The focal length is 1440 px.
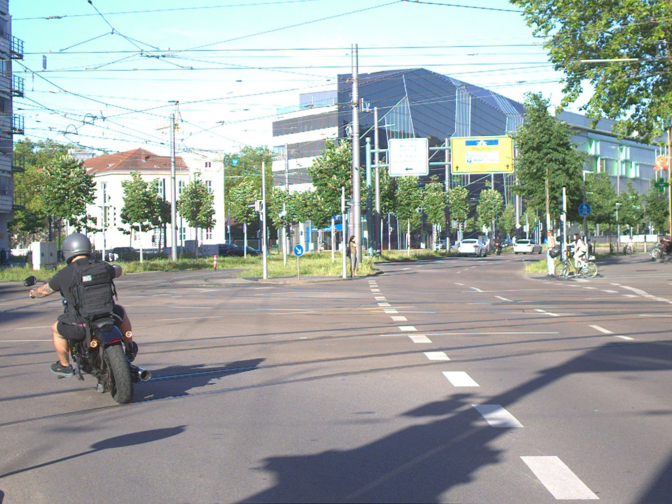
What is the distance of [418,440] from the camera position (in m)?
10.8

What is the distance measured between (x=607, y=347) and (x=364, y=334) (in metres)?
4.46

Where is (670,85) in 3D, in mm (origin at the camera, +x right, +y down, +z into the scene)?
(12925, -6385, 55543)

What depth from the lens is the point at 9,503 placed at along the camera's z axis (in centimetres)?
828

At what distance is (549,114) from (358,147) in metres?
12.6

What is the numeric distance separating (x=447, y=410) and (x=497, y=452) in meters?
2.41

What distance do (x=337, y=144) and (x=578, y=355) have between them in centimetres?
5442

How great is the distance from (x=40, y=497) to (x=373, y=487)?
78.5 inches

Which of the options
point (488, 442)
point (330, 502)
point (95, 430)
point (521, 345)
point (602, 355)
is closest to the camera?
point (330, 502)

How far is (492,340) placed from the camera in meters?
20.5

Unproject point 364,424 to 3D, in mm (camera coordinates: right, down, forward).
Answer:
(230, 1392, 11667)

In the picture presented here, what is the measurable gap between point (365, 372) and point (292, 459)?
20.3ft

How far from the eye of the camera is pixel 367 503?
8.26m

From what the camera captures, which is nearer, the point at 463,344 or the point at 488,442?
the point at 488,442

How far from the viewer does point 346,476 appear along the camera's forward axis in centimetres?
910

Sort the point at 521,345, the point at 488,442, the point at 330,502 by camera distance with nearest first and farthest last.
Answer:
the point at 330,502 < the point at 488,442 < the point at 521,345

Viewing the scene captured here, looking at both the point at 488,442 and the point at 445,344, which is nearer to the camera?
the point at 488,442

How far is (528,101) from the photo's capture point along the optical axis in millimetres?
62324

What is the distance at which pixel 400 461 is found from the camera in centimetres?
967

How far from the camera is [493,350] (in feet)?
62.3

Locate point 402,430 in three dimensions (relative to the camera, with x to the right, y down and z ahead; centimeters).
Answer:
(52, 139, 1128)

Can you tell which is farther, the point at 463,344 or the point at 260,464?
the point at 463,344

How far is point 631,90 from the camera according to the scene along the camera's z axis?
55747 millimetres
